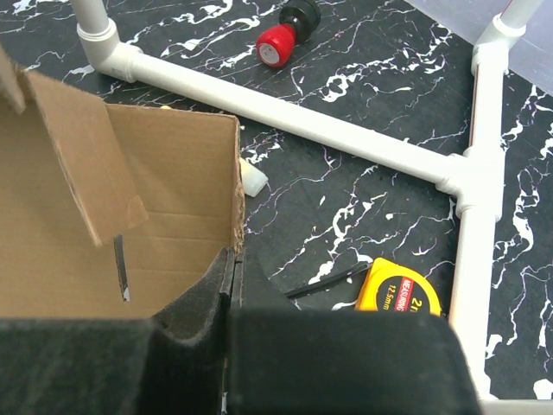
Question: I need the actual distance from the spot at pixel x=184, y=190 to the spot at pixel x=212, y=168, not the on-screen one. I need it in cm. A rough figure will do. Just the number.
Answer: 2

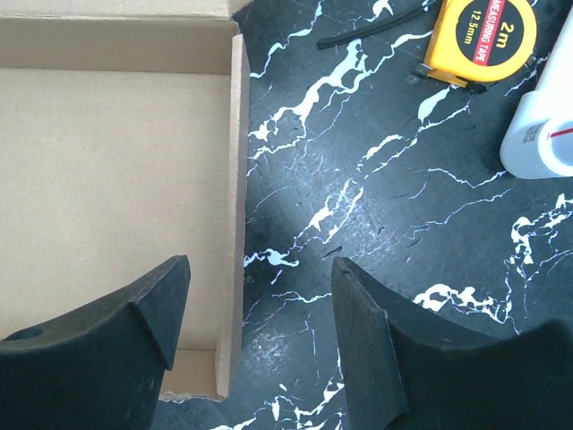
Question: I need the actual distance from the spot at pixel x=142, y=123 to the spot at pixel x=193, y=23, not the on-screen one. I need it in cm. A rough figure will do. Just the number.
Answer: 9

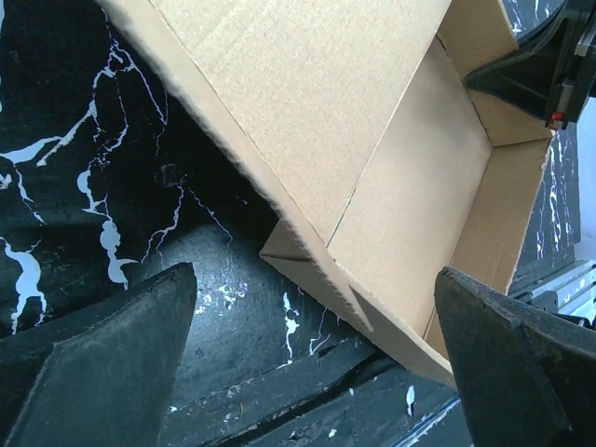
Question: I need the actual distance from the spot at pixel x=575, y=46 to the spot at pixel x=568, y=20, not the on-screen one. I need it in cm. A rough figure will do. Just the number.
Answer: 2

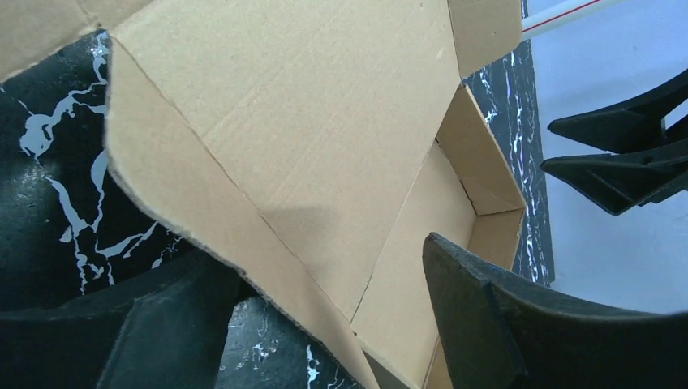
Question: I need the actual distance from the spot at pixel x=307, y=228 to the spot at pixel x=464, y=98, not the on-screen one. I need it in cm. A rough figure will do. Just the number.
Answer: 25

